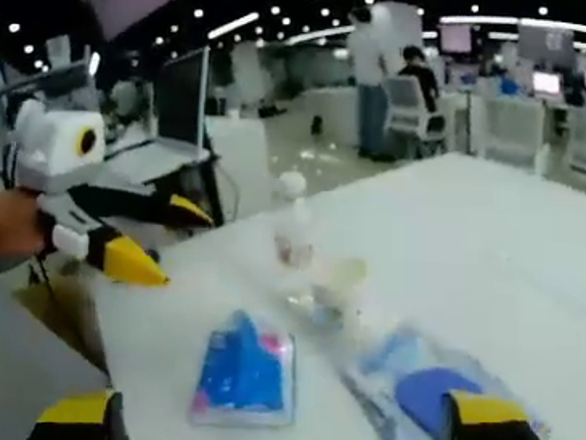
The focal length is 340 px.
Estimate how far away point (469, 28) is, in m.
2.45
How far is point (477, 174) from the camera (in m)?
0.88
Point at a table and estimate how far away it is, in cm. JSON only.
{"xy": [562, 256], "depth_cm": 46.9}
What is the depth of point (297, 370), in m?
0.36
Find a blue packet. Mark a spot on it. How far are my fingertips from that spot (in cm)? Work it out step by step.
Where the fingertips would meet: pixel (308, 388), depth ~ 12.8 cm
Blue packet: pixel (241, 368), depth ~ 33.4 cm
Ahead = object depth - fingertip depth = 33.4 - 12.8 = 20.6 cm
Right of the fingertips ~ -5.0 cm
Down from the fingertips ~ 6.7 cm
Straight-line distance = sqrt(ahead**2 + right**2 + down**2) = sqrt(20.6**2 + (-5.0)**2 + 6.7**2) = 22.2 cm
